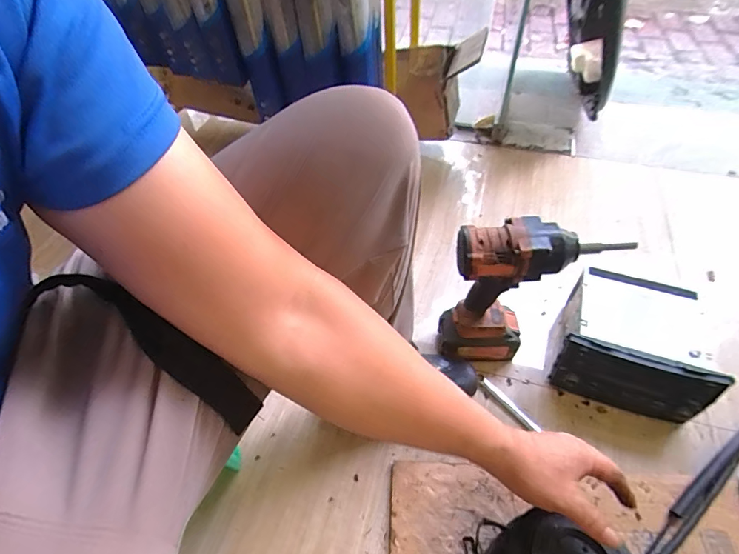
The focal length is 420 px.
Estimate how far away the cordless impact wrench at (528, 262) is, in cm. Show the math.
Edges: (456, 246), (637, 246)
True size parallel to the image plane ≈ 28.2 cm
Apparent size = 637 - 456 = 181 px
Depth = focal length × true size / apparent size = 420 × 28.2 / 181 = 65.4 cm
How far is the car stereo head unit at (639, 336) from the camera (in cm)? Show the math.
Edges: (549, 333), (734, 379)
True size parallel to the image plane ≈ 31.3 cm
Apparent size = √((734 - 549)² + (379 - 333)²) = 191 px
Depth = focal length × true size / apparent size = 420 × 31.3 / 191 = 68.8 cm
